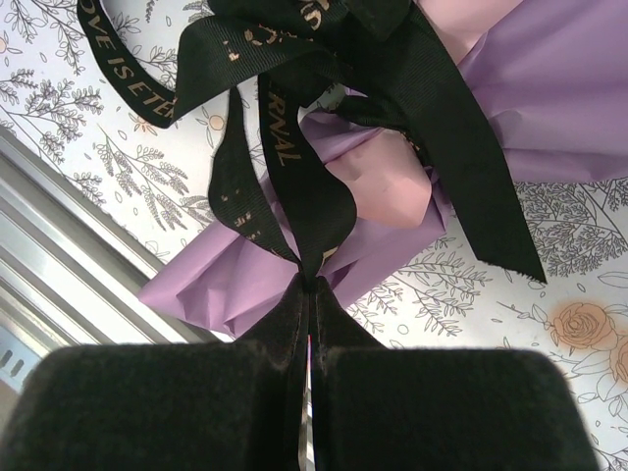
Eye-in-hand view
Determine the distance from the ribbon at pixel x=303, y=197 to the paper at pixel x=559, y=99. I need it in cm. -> 10.5 cm.
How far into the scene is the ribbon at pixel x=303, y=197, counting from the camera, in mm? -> 139 mm.
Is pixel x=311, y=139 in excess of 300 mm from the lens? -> Nope.
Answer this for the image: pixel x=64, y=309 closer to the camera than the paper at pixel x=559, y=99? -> Nope.
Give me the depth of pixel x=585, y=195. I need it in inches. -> 7.5 in.
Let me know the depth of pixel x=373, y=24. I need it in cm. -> 13.2 cm.
